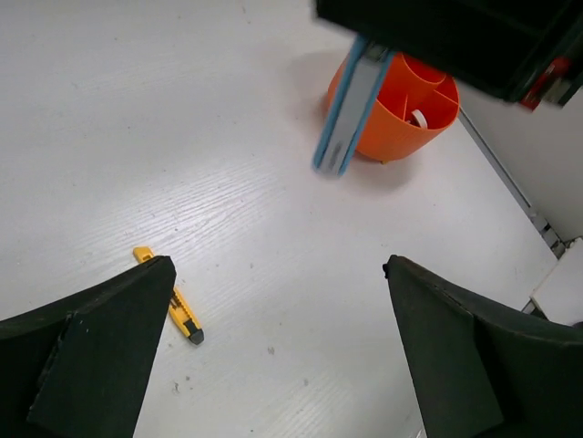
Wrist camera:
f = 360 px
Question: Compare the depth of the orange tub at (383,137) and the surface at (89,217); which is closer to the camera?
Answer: The surface at (89,217).

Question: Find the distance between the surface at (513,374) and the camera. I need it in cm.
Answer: Approximately 6.6 cm.

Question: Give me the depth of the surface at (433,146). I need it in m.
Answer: Approximately 0.535 m.

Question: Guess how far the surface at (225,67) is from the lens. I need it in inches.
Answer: Approximately 17.2 in.

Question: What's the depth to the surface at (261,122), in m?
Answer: Approximately 0.428 m.

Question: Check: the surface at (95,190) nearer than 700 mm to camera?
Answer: Yep.

